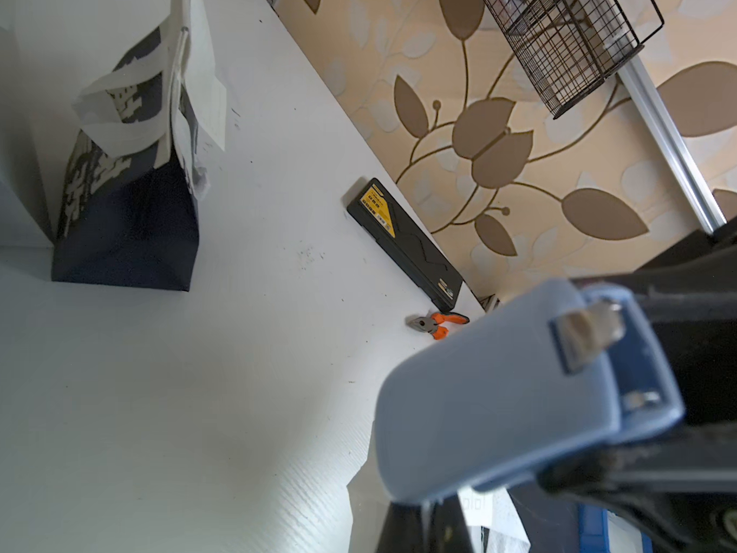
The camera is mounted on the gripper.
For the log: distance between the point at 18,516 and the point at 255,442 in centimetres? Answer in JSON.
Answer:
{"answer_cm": 15.7}
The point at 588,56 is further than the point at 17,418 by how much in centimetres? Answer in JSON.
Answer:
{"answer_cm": 19.3}
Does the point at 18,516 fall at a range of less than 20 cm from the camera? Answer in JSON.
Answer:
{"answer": false}
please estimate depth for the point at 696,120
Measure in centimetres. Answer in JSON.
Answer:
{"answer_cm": 47.5}
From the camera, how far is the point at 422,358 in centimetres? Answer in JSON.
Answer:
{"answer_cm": 7.9}
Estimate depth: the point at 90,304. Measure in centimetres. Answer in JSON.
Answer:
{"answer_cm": 35.4}
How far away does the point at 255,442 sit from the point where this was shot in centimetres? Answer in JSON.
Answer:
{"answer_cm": 38.1}
